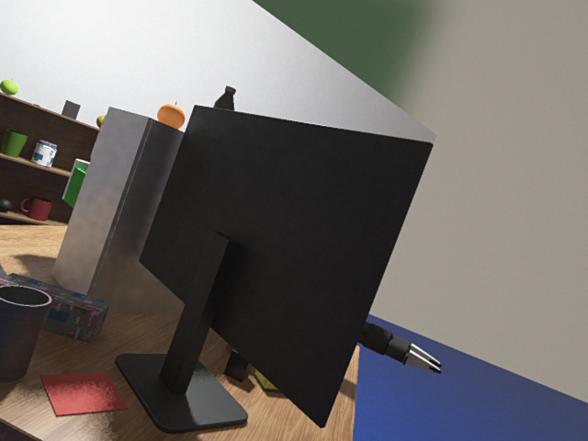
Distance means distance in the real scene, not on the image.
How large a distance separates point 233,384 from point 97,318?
284mm

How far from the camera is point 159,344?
0.88 meters

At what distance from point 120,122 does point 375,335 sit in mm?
770

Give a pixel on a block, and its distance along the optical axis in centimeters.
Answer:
(237, 367), 84.9 centimeters

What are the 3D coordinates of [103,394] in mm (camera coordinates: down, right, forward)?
(262, -287, 641)

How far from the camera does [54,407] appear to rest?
574mm

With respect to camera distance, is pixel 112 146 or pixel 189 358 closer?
pixel 189 358

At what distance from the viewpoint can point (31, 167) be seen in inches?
77.69

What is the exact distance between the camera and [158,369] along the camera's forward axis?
0.76 m

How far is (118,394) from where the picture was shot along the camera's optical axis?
0.66 metres

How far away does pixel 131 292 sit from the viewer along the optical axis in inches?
38.05

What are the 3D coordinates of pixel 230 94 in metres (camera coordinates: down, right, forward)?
(-0.347, -0.175, 1.169)

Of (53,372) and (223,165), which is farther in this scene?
(223,165)

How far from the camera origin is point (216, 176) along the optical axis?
0.80m

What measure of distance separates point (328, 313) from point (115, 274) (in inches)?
22.73

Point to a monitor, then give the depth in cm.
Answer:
(270, 258), 64.3 cm

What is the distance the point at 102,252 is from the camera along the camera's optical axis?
2.938 feet

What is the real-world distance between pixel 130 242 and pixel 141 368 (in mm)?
298

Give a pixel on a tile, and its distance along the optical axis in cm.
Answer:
[82,393], 62.5 cm

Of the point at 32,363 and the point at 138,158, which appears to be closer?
the point at 32,363
